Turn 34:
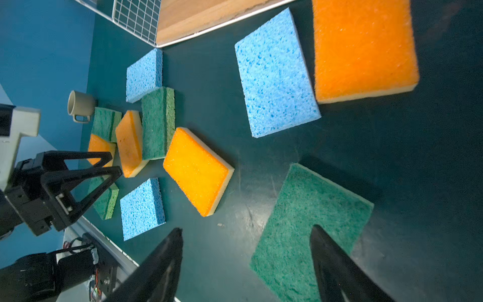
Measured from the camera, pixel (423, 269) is 128mm away.
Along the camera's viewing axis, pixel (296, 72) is 179mm out.
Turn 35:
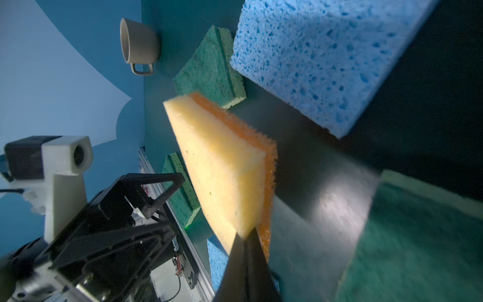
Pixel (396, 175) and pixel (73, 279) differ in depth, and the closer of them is pixel (396, 175).
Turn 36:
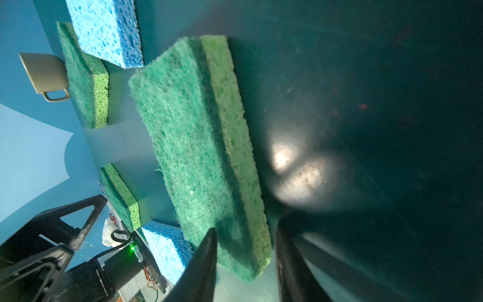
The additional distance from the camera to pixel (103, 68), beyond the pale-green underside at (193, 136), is 112mm.
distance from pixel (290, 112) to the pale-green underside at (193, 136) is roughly 44mm
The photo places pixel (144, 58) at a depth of 132mm.
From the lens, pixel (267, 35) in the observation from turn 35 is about 130mm away.
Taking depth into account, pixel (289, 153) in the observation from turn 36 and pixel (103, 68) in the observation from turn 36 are 227mm apart.
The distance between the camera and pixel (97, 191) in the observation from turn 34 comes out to 260mm.
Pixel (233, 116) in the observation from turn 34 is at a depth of 234mm.
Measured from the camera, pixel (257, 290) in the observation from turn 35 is 58mm away.
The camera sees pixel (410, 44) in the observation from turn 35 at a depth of 85mm.
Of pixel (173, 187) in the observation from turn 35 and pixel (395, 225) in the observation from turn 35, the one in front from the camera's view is pixel (395, 225) in the observation from turn 35.
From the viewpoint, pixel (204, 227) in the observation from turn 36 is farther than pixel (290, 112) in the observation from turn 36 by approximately 29mm.
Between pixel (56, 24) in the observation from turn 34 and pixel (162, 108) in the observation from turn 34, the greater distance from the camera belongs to pixel (56, 24) in the observation from turn 34.
